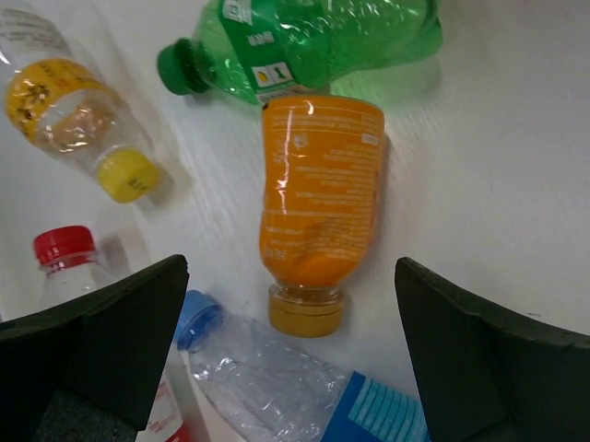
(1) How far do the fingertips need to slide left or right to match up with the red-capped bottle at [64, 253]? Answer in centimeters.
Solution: left by 13.8
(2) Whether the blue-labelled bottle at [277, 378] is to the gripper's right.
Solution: no
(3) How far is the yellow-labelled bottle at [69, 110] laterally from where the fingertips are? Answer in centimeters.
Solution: left by 13.2
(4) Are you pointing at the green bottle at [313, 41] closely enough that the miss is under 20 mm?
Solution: no
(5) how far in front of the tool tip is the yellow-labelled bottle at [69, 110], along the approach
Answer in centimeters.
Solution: 10.1
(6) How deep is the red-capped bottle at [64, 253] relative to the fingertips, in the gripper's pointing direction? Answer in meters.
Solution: 0.041
